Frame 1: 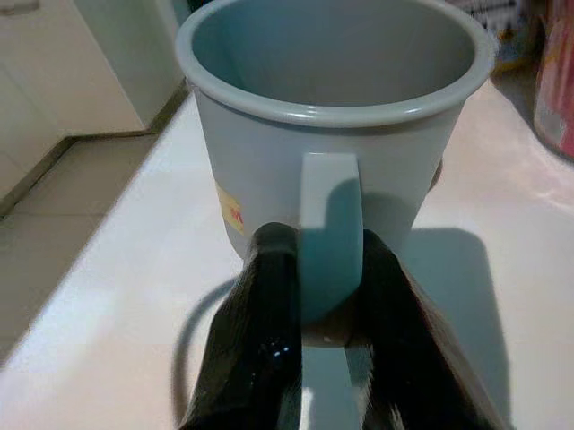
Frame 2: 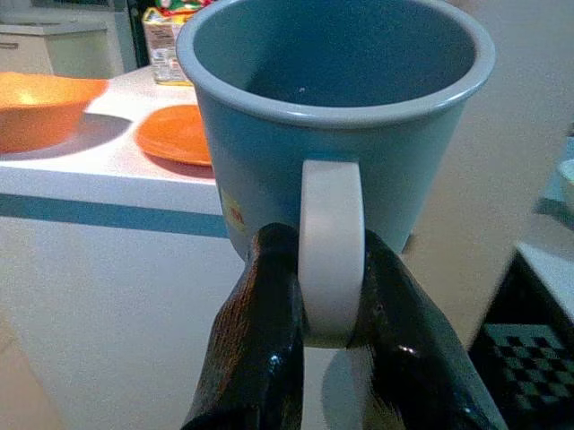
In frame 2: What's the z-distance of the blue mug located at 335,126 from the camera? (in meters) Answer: 0.075 meters or so.
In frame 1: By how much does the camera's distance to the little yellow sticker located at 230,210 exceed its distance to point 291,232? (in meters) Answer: Approximately 0.043 meters.
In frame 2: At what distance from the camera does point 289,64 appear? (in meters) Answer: About 0.142 meters.
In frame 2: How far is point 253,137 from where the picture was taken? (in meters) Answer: Roughly 0.085 meters.
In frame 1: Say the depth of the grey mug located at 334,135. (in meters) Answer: 0.078 meters, roughly.
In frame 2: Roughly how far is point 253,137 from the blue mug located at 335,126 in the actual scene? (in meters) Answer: 0.021 meters or so.
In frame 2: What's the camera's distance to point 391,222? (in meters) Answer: Looks like 0.112 meters.
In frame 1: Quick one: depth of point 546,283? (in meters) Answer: The depth is 0.131 meters.
